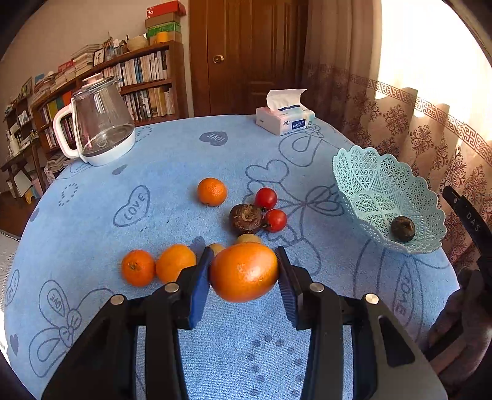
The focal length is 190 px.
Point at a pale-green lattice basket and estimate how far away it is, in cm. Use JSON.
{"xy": [363, 172], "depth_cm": 28.7}
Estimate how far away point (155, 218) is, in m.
0.237
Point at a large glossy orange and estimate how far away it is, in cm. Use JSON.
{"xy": [244, 271], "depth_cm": 9.1}
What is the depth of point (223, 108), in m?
1.286
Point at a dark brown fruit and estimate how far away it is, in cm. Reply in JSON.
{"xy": [246, 218], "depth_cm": 21.5}
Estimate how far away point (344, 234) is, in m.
0.220
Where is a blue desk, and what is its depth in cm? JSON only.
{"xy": [172, 160], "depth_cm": 33.3}
